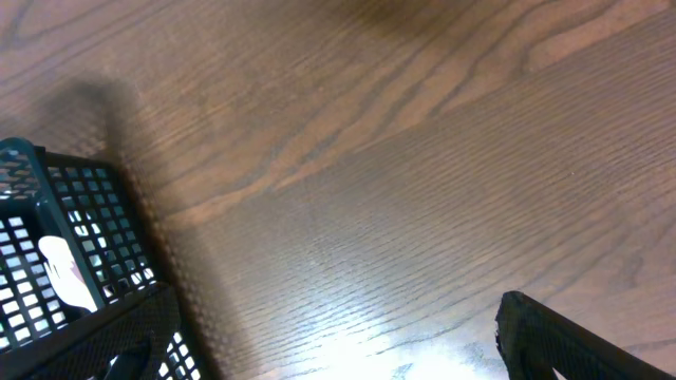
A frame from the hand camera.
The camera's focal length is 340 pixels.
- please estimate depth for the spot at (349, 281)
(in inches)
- 11.5 in.
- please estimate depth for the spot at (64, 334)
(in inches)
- 2.6 in.
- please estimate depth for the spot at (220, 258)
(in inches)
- 12.2 in.
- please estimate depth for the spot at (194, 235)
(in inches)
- 12.3 in.
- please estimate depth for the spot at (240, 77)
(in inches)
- 11.7 in.
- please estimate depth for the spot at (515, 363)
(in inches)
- 3.4 in.
